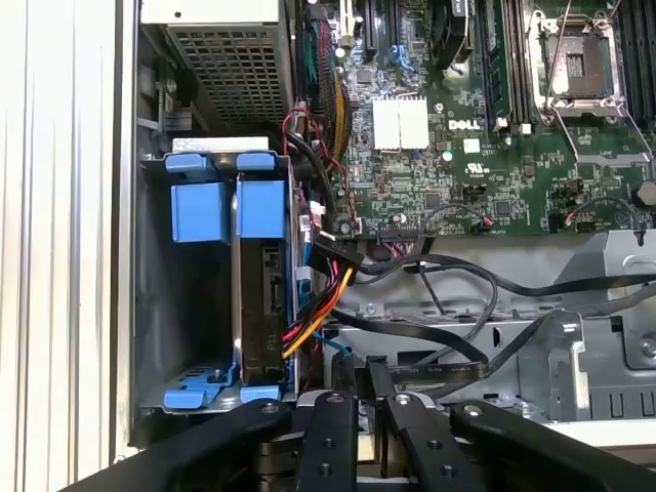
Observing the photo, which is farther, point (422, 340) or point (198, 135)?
point (422, 340)

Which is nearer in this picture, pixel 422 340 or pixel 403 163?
pixel 422 340

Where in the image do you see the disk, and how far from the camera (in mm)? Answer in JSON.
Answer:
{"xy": [258, 309], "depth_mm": 186}

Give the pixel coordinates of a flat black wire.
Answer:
(410, 330)

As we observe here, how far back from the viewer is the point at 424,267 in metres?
0.33

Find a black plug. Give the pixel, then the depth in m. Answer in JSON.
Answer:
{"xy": [330, 253], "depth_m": 0.181}

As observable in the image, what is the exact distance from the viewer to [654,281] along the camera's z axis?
0.775 feet

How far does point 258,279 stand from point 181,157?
64mm

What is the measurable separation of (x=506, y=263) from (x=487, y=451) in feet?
0.89

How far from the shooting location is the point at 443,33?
11.39 inches

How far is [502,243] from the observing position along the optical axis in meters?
0.34

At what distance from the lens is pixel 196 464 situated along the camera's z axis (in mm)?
82

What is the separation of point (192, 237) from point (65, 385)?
230 millimetres

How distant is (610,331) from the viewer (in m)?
0.24

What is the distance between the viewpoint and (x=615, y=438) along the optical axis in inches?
6.62

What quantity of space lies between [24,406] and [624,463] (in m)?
0.39

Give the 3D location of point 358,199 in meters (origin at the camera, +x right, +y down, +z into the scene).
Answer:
(0.025, -0.041, 0.322)

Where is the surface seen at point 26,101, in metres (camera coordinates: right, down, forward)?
(-0.254, -0.126, 0.338)

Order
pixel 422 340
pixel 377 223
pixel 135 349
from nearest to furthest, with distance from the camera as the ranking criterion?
pixel 135 349 → pixel 422 340 → pixel 377 223

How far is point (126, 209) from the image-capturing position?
0.17 m
